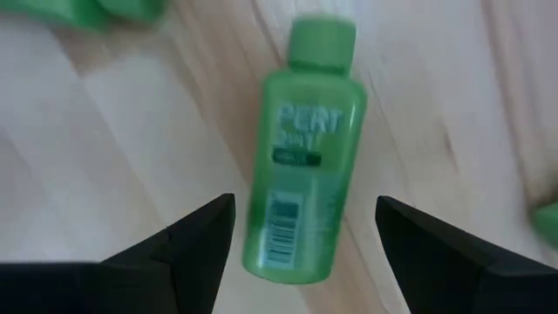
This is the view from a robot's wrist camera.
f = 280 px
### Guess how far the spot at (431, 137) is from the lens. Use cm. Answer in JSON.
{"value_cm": 12.1}

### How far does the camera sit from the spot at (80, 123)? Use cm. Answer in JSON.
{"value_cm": 12.2}

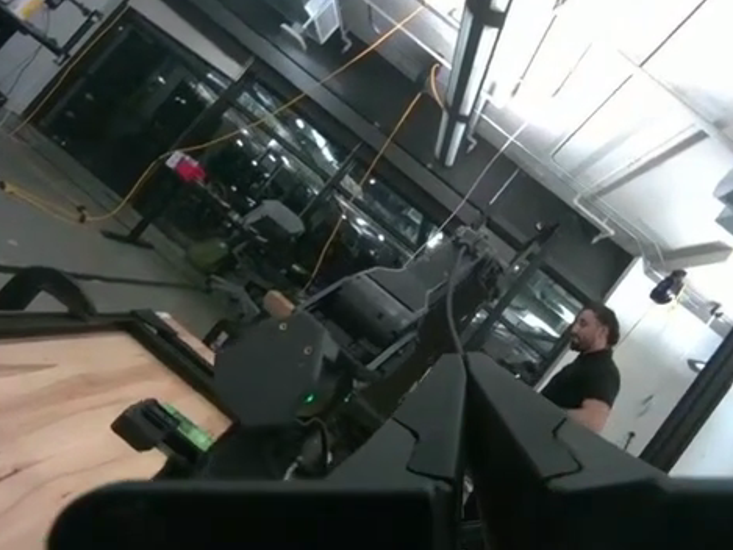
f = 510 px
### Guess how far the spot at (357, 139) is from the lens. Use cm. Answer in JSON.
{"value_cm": 481.4}

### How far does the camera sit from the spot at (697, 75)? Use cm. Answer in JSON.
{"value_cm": 254.8}

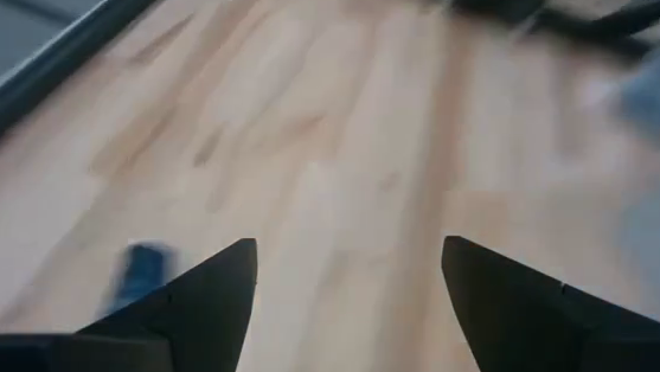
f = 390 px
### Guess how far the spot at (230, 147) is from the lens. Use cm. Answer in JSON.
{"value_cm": 32.7}

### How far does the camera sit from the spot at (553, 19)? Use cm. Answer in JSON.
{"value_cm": 51.5}

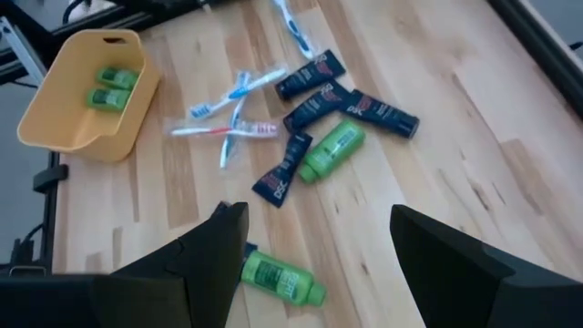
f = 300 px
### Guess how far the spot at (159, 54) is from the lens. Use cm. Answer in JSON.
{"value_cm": 53.6}

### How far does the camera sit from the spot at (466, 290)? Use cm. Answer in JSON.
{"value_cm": 6.6}

